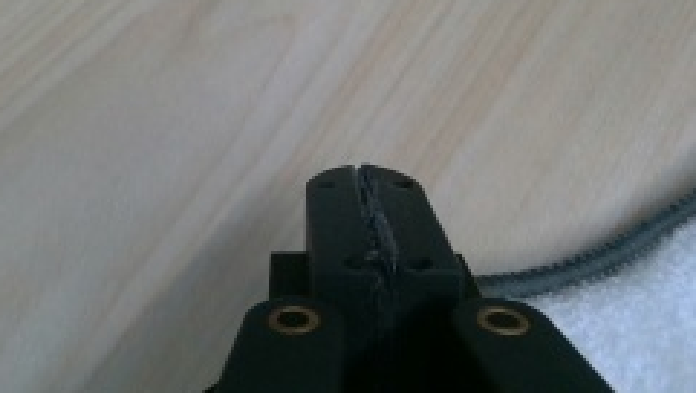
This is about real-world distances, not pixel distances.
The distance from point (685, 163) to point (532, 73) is 41 mm.
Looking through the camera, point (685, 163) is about 150 mm away.
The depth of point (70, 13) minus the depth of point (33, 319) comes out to 22 mm.
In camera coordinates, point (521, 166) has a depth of 142 mm.
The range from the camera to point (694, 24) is 165 mm.
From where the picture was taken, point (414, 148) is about 138 mm away.
